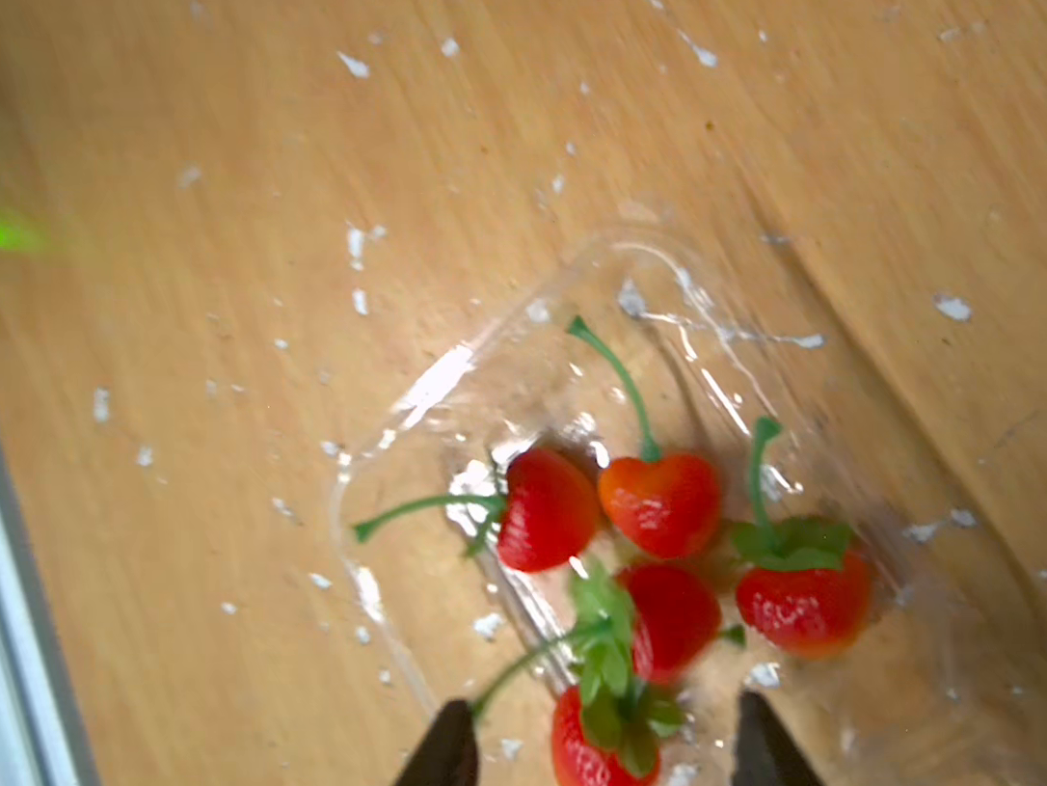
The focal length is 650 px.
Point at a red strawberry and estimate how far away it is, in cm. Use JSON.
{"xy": [675, 603], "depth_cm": 14.5}
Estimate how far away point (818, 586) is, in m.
0.131
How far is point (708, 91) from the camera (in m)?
0.159
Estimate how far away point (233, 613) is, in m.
0.202
